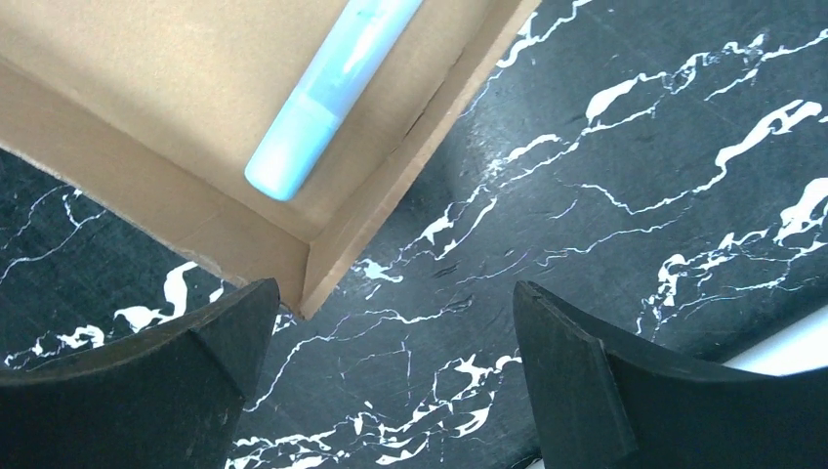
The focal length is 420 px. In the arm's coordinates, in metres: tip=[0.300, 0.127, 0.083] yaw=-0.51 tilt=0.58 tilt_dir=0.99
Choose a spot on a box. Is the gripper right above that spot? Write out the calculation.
Box: pixel (146, 98)
Spot straight below the gripper: (391, 234)
Error right in the image: about -0.106 m
Error up in the image: about 0.065 m
Image right, in the arm's axes = (cos(yaw), sin(yaw)) = (cos(-0.51), sin(-0.51)) = (0.873, -0.488)
Image up, in the arm's axes = (-sin(yaw), cos(yaw)) = (0.488, 0.873)
Move = error right * image right + error up * image up = -0.106 * (0.873, -0.488) + 0.065 * (0.488, 0.873) = (-0.061, 0.108) m
Goal = tip + move = (0.300, 0.127) + (-0.061, 0.108) = (0.239, 0.235) m
Length of the move = sqrt((-0.061)^2 + 0.108^2) = 0.124 m
Lined up (within 0.02 m)? 0.124 >= 0.02, so no
